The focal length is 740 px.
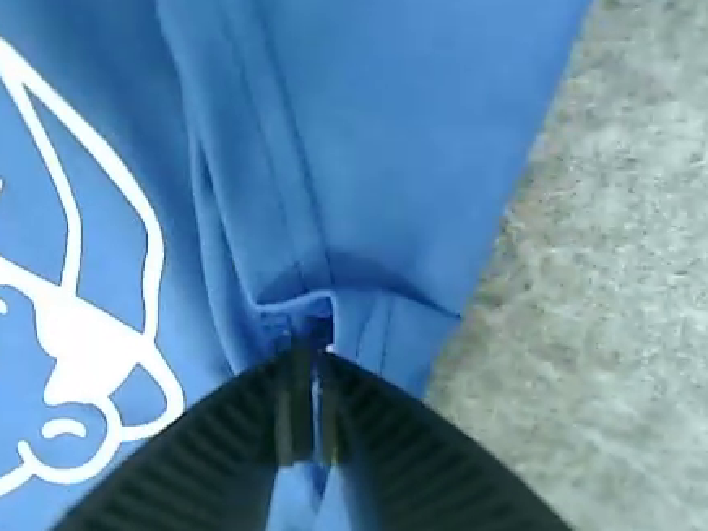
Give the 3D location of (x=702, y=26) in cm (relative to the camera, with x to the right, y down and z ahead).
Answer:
(6.7, -4.6, 14.2)

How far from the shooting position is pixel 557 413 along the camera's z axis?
0.621 ft

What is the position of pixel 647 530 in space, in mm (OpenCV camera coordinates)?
(80, 72, 208)

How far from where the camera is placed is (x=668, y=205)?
0.529 ft

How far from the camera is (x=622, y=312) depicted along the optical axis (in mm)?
175

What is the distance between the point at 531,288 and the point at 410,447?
0.244ft

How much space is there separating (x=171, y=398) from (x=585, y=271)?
100mm

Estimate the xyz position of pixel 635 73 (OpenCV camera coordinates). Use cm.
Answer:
(5.6, -3.8, 14.7)

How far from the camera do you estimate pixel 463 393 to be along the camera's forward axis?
18.6 centimetres

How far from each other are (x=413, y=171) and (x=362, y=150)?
1.1cm

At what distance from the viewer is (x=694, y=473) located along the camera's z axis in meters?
0.20

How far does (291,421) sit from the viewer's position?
12.1cm

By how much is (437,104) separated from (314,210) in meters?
0.03

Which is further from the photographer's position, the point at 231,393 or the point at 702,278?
the point at 702,278

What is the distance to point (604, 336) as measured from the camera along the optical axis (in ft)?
0.58

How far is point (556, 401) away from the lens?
7.38 inches

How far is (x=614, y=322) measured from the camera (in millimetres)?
176

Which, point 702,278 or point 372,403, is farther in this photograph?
point 702,278

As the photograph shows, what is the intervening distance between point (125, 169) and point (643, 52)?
0.344ft
